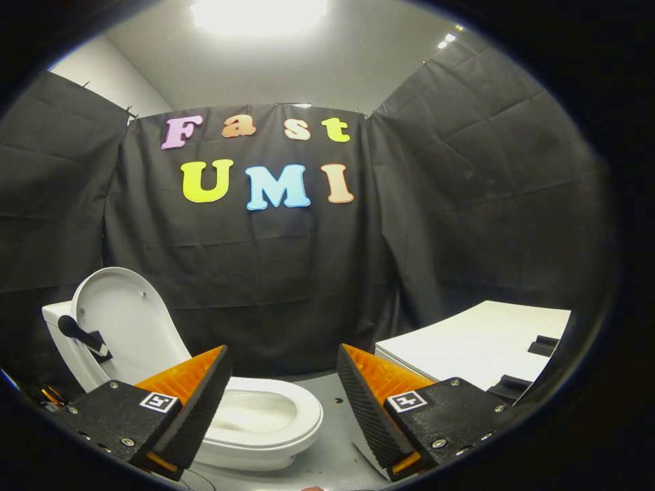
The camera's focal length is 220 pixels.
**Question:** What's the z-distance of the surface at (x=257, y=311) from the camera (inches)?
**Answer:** 45.0 inches.

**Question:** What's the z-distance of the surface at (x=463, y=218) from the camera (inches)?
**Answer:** 35.2 inches.

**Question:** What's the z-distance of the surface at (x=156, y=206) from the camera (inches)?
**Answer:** 40.2 inches.

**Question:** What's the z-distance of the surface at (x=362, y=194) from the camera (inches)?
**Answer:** 57.9 inches.

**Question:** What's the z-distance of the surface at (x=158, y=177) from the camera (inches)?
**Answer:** 41.1 inches.

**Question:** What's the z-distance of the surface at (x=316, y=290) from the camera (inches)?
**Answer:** 50.3 inches.

